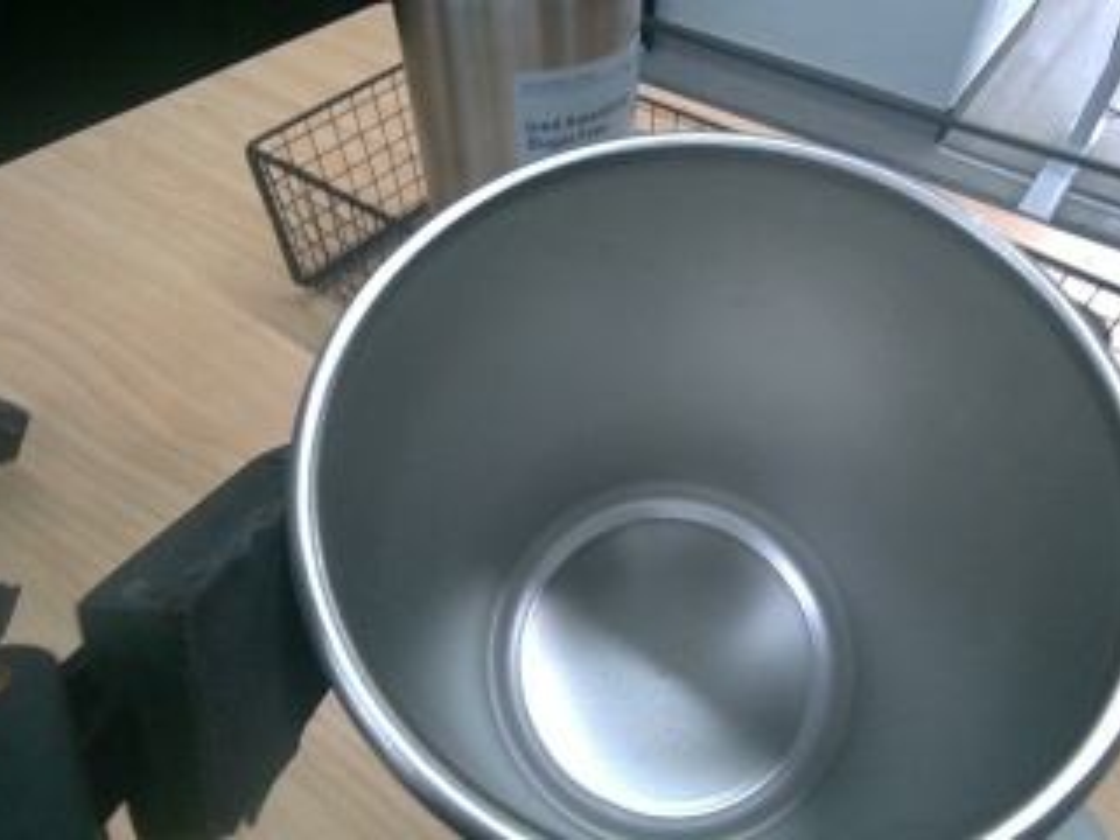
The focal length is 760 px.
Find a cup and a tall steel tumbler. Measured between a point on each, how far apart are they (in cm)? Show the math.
Cup: pixel (687, 526), depth ~ 12.5 cm
Tall steel tumbler: pixel (512, 82), depth ~ 25.0 cm
Gap across the image ~ 13.8 cm
Depth gap = 25.0 - 12.5 = 12.5 cm
Total distance = sqrt(gap across the image**2 + depth gap**2) = sqrt(13.8**2 + 12.5**2) = 18.6 cm
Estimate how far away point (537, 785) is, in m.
0.10
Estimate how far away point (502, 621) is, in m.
0.11
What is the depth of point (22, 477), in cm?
30.1
